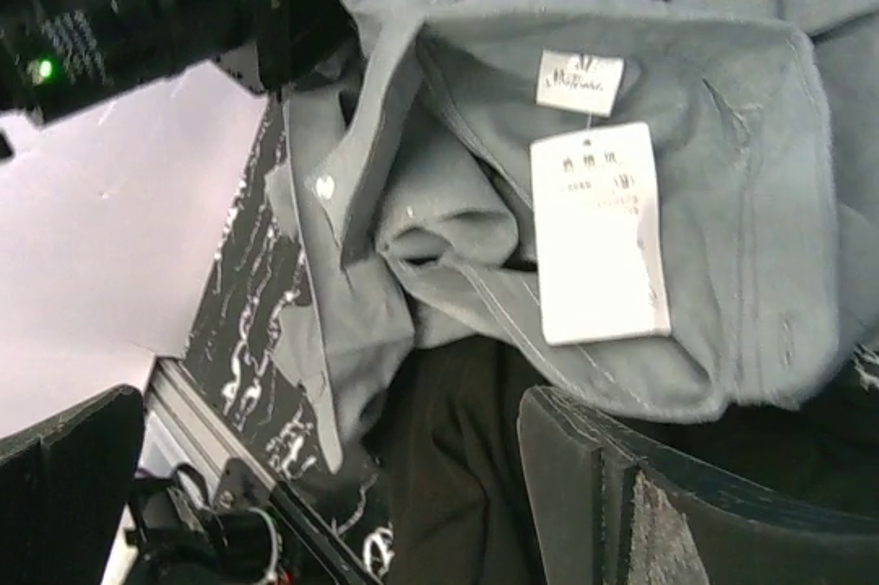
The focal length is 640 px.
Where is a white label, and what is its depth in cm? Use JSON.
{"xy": [597, 203], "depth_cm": 26.9}
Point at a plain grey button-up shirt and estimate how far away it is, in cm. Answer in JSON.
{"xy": [402, 189], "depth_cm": 30.9}
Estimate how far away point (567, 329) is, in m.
0.266
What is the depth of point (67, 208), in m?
0.641
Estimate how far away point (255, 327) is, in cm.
63.3
